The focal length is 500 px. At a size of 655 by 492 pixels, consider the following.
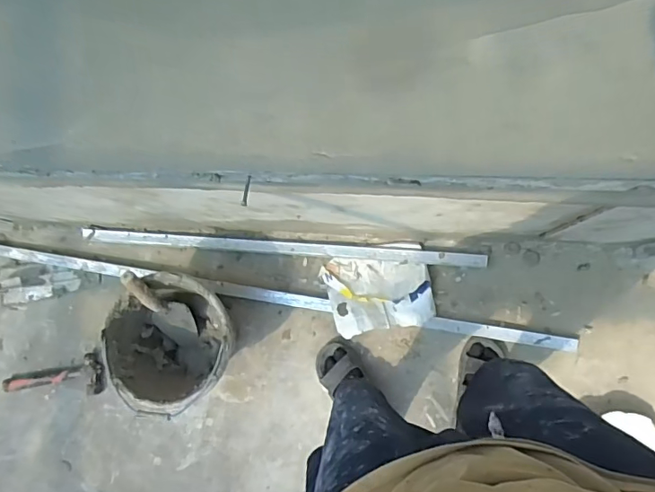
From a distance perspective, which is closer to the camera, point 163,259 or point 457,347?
point 457,347

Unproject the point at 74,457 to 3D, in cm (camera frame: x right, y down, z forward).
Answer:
(-67.7, 56.7, 131.1)

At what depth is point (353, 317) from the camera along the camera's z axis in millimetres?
1175

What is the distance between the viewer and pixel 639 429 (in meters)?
1.04

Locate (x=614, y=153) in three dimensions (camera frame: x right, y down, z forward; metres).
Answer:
(0.256, -0.081, 0.454)

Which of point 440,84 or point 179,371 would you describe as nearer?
point 440,84

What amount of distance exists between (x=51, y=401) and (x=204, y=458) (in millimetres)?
446

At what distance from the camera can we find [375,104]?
0.48 meters

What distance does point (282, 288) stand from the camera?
1.25 metres

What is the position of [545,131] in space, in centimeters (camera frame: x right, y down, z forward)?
(19.7, -10.3, 46.2)

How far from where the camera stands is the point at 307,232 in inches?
48.82

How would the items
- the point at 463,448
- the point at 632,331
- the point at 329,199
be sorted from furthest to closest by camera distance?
1. the point at 632,331
2. the point at 329,199
3. the point at 463,448

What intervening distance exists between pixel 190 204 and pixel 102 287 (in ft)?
1.69

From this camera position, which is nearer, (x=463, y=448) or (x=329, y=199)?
(x=463, y=448)

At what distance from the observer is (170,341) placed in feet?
4.01

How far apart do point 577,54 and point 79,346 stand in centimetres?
130.1

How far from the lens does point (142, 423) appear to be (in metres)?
1.24

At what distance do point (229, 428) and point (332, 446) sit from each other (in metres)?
0.67

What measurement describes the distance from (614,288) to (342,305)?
0.62m

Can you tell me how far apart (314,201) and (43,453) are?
1082 mm

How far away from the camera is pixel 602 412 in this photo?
1.10 m

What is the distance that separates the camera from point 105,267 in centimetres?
129.2

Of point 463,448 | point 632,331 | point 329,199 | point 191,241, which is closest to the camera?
point 463,448
